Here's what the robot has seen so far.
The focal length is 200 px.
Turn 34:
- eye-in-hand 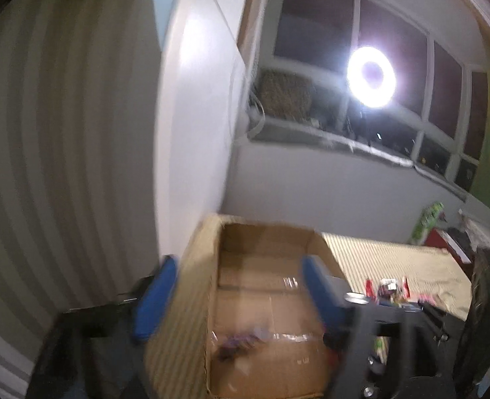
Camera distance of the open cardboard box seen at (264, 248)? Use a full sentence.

Relative to the camera, the open cardboard box seen at (264, 248) sits at a depth of 34.0 centimeters.

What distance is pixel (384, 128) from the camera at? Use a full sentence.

Pixel (384, 128) is at a depth of 132.2 centimeters.

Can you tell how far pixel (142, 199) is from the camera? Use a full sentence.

Pixel (142, 199) sits 15.4 centimeters from the camera.

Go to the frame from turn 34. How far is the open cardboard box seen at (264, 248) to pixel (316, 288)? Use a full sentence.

Taking depth into account, the open cardboard box seen at (264, 248) and pixel (316, 288) are 25.2 centimeters apart.

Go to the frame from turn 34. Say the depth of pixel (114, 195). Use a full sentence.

The camera is separated from pixel (114, 195) by 15.5 centimeters.

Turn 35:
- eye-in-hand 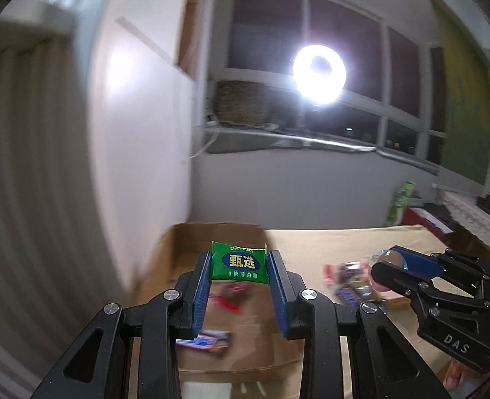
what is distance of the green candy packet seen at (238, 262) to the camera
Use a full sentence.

In this image, the depth of the green candy packet seen at (238, 262) is roughly 11.0 centimeters.

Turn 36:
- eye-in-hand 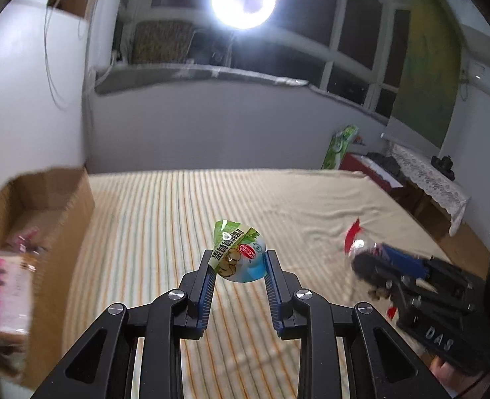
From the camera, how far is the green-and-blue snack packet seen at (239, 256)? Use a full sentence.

In camera coordinates, the green-and-blue snack packet seen at (239, 256) has a depth of 9.3 centimeters.

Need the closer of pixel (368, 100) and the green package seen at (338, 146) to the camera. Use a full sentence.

Between pixel (368, 100) and the green package seen at (338, 146), the one more in the foreground is the green package seen at (338, 146).

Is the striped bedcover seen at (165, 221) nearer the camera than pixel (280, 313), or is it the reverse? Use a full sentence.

Looking at the striped bedcover seen at (165, 221) and pixel (280, 313), what sits nearer the lens is pixel (280, 313).

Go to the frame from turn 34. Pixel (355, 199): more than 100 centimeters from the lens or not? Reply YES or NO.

NO

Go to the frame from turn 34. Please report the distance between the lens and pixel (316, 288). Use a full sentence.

The estimated depth of pixel (316, 288) from the camera is 9.1 centimeters.

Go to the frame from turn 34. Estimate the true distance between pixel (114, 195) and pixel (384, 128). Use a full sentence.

From pixel (114, 195) to pixel (384, 128) it is 181.7 centimeters.

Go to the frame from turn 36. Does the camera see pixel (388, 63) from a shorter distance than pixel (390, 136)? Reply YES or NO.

NO

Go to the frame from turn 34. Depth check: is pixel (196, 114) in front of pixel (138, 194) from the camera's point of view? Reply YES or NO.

NO

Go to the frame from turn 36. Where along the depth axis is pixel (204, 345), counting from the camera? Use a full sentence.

Pixel (204, 345) is at a depth of 13.2 centimeters.

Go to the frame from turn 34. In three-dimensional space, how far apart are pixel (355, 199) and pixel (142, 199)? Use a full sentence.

Pixel (142, 199) lies at a distance from pixel (355, 199) of about 88.2 centimeters.

